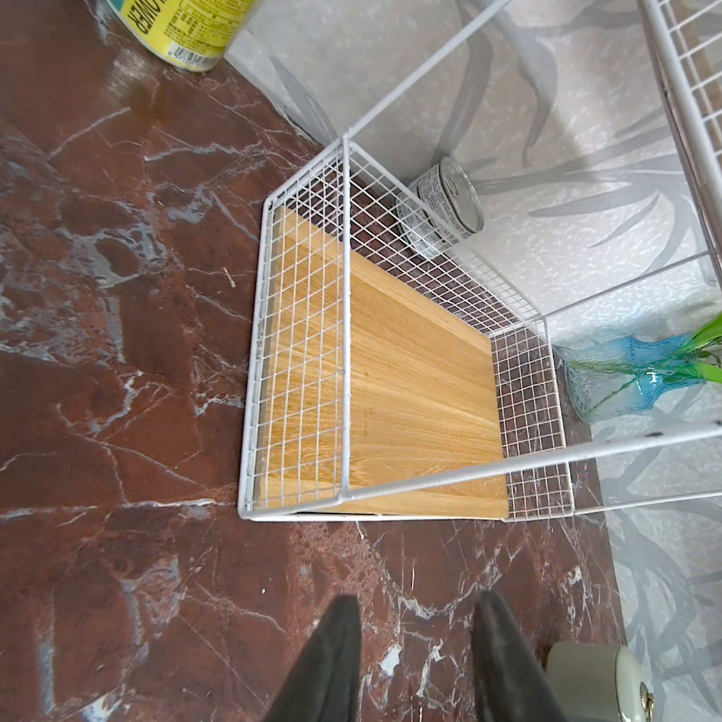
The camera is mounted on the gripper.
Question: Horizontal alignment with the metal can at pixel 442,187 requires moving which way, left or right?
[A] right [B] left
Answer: A

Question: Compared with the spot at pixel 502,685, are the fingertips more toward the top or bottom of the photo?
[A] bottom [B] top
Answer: B

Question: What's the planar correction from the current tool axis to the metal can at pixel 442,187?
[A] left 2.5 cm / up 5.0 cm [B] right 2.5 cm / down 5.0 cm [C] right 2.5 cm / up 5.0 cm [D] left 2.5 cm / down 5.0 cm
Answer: C

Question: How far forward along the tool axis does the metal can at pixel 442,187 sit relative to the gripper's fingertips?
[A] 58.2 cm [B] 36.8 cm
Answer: B

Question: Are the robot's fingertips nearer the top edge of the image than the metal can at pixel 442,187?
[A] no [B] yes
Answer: A

